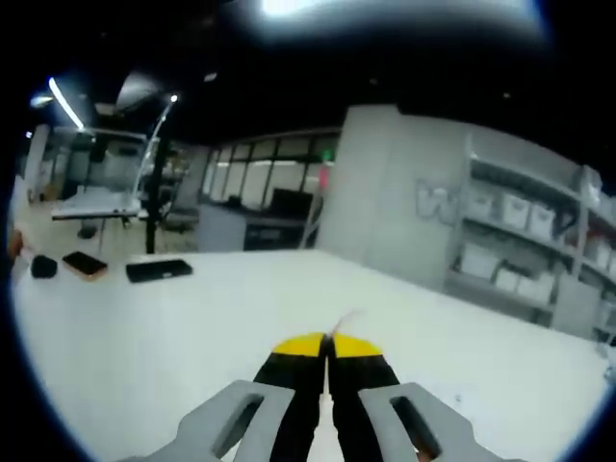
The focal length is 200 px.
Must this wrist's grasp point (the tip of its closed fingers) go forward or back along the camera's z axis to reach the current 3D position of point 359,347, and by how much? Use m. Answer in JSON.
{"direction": "back", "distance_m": 0.036}

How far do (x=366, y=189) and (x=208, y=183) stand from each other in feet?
12.600

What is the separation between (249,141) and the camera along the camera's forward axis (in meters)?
4.130

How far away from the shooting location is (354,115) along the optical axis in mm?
2750

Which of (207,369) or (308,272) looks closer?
(207,369)

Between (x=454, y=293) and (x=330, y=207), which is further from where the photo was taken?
(x=330, y=207)

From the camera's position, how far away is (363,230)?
2679 mm

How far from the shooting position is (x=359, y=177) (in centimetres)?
270.9

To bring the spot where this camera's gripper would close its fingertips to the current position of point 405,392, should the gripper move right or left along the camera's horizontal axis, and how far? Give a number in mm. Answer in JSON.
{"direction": "right", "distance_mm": 19}

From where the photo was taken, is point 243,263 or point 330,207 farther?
point 330,207

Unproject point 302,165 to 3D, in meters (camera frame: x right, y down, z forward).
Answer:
(-0.327, -1.319, 3.509)

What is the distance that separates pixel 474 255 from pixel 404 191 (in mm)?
1197

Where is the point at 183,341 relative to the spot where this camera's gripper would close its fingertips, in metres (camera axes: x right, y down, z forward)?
(-0.203, 0.088, 0.083)

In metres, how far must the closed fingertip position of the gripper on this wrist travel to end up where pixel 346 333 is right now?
0.261

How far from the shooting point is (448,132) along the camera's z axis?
2.131 meters

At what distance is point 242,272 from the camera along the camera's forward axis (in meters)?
0.526

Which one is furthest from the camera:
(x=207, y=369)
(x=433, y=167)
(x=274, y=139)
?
(x=274, y=139)

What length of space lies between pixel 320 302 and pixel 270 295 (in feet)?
0.383

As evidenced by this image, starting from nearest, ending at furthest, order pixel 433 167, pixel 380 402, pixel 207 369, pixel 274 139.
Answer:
pixel 380 402, pixel 207 369, pixel 433 167, pixel 274 139

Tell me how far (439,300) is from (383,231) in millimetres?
1961

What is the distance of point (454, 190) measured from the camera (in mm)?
2078

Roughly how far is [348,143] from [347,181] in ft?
1.984

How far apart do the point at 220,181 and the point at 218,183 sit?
0.110 metres

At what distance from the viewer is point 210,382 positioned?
0.542 feet

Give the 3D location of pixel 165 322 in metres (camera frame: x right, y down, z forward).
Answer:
(-0.240, 0.130, 0.226)

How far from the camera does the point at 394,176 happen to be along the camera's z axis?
249.4 centimetres

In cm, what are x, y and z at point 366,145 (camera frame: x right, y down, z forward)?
(64.8, -132.3, 266.5)
